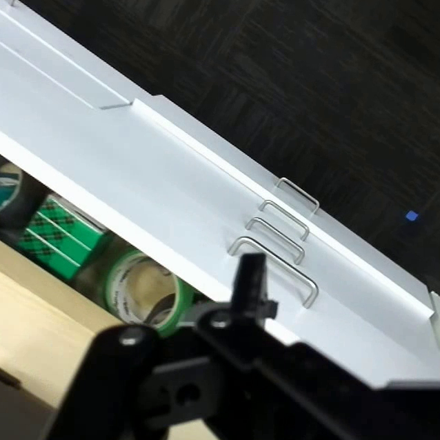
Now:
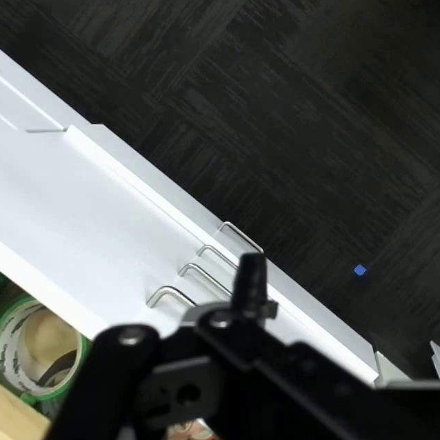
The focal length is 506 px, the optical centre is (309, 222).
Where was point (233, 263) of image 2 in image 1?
[292, 216]
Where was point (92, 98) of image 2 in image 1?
[149, 70]
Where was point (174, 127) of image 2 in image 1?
[226, 91]
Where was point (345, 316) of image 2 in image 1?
[399, 260]
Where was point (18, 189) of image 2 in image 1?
[112, 161]
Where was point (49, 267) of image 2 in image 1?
[149, 225]
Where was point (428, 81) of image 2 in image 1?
out of view
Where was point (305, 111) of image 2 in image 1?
[350, 65]
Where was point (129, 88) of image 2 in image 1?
[182, 58]
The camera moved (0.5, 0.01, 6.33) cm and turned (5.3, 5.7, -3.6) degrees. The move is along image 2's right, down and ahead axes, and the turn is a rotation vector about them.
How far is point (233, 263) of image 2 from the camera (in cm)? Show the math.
Same point in image 1: (292, 216)
Lens distortion: small
Without the rotation = (292, 216) rotated by (-5.3, -5.7, 3.6) degrees = (240, 260)
Shift in x = 240 − 233 = 7 px, too small to triangulate
Estimated depth ≈ 91.7 cm
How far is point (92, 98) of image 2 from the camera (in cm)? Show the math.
Same point in image 1: (149, 70)
Lens distortion: small
Without the rotation = (149, 70) rotated by (-5.3, -5.7, 3.6) degrees = (105, 104)
Shift in x = 105 − 92 = 13 px
Pixels from centre = 105 − 309 = -204 px
Depth = (focal length × move right − pixels from centre × move ahead) / shift = (506 × 0.5 − (-204) × 6.33) / 13 = (253 − (-1291.32)) / 13 = 1544.32 / 13 = 118.8 cm
